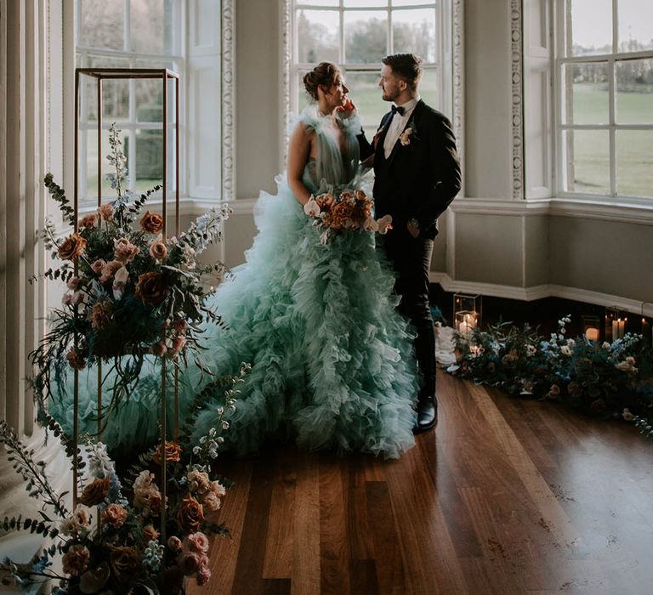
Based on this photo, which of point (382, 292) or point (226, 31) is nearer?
point (382, 292)

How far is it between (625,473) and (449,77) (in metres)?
3.49

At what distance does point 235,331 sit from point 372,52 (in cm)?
310

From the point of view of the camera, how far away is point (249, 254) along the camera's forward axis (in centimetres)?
384

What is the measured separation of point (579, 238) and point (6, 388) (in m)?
4.41

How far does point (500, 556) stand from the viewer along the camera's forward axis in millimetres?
2500

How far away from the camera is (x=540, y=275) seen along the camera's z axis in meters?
5.76

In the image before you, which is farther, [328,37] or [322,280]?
[328,37]

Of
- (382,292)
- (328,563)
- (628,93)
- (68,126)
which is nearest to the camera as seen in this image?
(328,563)

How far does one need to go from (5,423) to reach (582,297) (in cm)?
445

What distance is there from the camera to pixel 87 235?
1964 mm

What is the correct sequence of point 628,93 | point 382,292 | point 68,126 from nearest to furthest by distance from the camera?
point 68,126 < point 382,292 < point 628,93

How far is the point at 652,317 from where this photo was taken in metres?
4.93

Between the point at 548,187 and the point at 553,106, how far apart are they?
55 centimetres

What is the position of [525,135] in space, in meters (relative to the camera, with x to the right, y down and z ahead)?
(1.33, -1.09, 5.60)

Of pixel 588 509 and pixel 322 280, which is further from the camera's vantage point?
pixel 322 280

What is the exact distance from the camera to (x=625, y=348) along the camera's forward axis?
4.11 metres

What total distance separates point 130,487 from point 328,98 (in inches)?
73.9

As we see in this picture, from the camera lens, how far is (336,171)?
12.1 feet

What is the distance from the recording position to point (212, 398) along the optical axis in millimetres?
3412

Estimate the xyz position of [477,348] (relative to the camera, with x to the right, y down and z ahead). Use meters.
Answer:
(0.84, 0.28, 4.65)

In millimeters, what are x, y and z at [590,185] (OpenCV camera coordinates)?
(1762, -746, 5566)

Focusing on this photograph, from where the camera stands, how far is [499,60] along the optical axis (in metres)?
5.57
